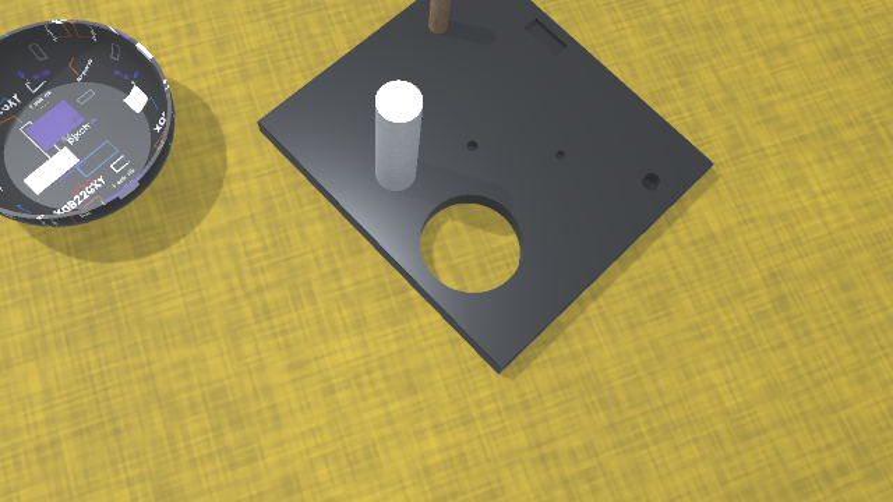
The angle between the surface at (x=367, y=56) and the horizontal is 0°.
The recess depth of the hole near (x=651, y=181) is 0.007 meters.
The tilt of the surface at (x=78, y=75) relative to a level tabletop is 36°.
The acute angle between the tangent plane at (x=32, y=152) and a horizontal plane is 0°.
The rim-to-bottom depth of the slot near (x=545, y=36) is 0.003 meters.
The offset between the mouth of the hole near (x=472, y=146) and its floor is 0.005 meters.
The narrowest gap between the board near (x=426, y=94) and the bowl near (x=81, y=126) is 0.036 meters.
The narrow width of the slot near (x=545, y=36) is 0.009 meters.
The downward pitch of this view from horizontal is 70°.
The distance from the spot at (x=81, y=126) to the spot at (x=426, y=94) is 0.157 meters.
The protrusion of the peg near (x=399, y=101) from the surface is 0.064 meters.
